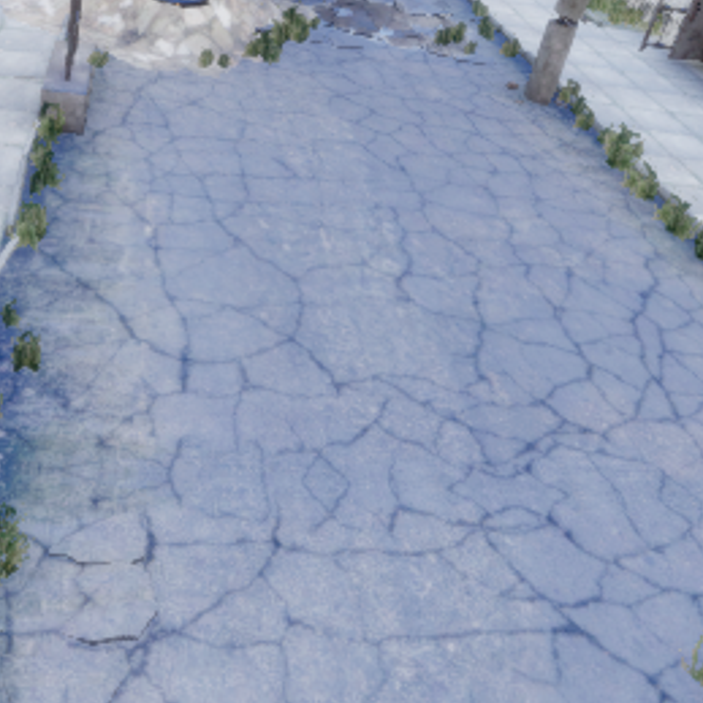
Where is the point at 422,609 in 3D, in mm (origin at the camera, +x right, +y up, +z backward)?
(433, -1673, -6670)

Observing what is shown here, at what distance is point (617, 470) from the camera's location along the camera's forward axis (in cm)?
828

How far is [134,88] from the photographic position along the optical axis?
1204 centimetres

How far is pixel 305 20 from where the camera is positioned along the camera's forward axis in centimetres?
1528

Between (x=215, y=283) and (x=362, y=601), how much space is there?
3604 millimetres

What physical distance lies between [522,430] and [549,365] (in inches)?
44.1

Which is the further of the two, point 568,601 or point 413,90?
point 413,90

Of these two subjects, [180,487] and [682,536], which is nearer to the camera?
[180,487]

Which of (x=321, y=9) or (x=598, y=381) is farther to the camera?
(x=321, y=9)

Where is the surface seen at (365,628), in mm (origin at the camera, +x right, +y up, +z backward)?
(39, -1746, -6434)

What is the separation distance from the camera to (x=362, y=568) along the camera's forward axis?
6783 millimetres

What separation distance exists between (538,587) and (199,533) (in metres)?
2.50

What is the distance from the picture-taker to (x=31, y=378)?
7289mm

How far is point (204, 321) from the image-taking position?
331 inches

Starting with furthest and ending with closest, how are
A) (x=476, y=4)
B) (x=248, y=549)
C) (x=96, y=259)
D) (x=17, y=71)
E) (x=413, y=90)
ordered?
1. (x=476, y=4)
2. (x=413, y=90)
3. (x=17, y=71)
4. (x=96, y=259)
5. (x=248, y=549)

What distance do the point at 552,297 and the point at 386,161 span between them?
10.4 feet

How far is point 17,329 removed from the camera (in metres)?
7.67

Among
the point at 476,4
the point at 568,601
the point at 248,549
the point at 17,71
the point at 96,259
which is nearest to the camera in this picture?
the point at 248,549

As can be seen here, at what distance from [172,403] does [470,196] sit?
5.82 meters

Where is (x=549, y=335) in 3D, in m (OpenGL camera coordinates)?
(2.03, 0.27, -9.63)

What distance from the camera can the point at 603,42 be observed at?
19.2 m

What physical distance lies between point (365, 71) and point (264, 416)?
8800 millimetres

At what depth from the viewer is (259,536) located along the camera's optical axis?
22.1 ft
